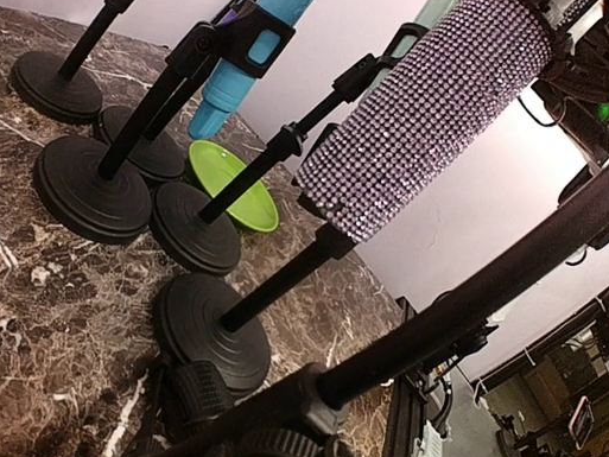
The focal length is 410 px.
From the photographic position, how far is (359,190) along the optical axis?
0.422 ft

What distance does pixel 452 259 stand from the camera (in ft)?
2.705

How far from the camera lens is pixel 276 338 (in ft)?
1.283

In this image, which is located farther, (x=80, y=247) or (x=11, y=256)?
(x=80, y=247)

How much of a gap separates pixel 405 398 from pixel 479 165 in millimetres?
487

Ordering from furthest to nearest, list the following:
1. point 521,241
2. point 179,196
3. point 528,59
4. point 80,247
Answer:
point 179,196
point 80,247
point 528,59
point 521,241

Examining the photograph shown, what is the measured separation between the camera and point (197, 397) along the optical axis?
215 mm

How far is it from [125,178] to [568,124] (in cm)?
38.1

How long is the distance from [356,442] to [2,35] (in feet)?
1.919

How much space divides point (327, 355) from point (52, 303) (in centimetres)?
30.9

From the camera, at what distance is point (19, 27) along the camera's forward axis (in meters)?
0.363

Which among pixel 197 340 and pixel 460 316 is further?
pixel 197 340

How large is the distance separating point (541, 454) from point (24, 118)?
3.978m

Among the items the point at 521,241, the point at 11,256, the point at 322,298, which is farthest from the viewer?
the point at 322,298

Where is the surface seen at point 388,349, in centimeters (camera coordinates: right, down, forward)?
(1.9, 2.7, 8.6)

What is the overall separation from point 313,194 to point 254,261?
33.5 centimetres

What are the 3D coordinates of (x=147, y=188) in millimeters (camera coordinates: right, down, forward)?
(-142, -38, 351)

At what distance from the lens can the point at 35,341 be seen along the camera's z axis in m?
0.191

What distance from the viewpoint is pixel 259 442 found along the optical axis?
3.19 inches

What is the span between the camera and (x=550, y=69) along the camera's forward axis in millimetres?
124

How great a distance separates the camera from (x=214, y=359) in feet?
0.911

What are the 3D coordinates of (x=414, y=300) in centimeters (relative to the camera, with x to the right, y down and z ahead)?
(24.3, 15.6, 86.4)

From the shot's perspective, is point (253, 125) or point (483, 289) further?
point (253, 125)
